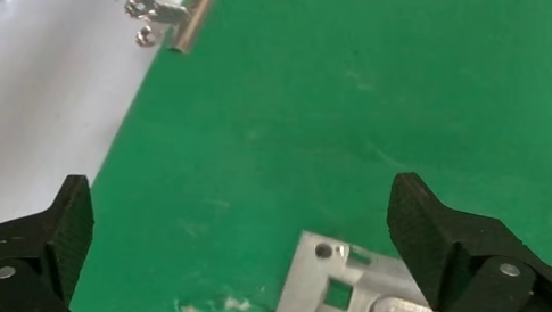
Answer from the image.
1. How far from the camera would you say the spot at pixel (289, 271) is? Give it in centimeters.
Looks like 26.5 centimeters.
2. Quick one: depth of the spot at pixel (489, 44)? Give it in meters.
I'd estimate 0.363 meters.
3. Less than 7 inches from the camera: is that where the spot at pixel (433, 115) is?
no
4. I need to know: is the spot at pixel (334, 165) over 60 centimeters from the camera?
no
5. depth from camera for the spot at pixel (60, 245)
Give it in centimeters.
Around 12.4 centimeters.
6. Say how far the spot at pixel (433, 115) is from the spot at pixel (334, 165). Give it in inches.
Around 2.9 inches.
